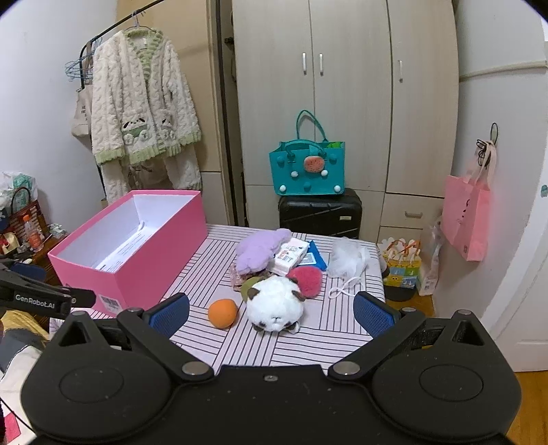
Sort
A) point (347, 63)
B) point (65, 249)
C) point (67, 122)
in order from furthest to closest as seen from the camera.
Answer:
point (67, 122)
point (347, 63)
point (65, 249)

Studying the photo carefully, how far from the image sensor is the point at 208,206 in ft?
5.006

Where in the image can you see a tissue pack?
[289, 254]

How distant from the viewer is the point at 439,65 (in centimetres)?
75.2

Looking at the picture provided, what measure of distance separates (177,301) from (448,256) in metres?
1.239

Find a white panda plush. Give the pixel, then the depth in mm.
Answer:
[275, 304], 309 mm

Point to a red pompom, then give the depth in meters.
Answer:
(306, 279), 0.385 meters

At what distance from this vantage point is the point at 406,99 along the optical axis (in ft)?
2.912

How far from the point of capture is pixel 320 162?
943mm

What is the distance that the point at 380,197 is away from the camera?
1.159 metres

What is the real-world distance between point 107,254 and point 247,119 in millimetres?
874

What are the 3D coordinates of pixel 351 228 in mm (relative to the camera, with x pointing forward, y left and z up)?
(1034, -343, 38)

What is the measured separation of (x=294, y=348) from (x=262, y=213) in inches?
41.45

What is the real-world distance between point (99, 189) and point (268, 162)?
1.142 m

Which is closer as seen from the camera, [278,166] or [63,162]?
[278,166]

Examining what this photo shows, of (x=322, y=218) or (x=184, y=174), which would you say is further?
(x=184, y=174)

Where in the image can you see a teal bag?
[306,165]

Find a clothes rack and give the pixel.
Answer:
[118,23]

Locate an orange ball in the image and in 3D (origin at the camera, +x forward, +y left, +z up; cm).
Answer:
[222, 313], at (34.0, 6.6, -10.5)

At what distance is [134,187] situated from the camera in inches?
59.25

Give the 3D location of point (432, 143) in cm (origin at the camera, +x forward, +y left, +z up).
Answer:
(95.4, -75.6, 43.5)

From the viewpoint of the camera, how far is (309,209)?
1024 mm

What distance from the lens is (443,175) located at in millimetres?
1014
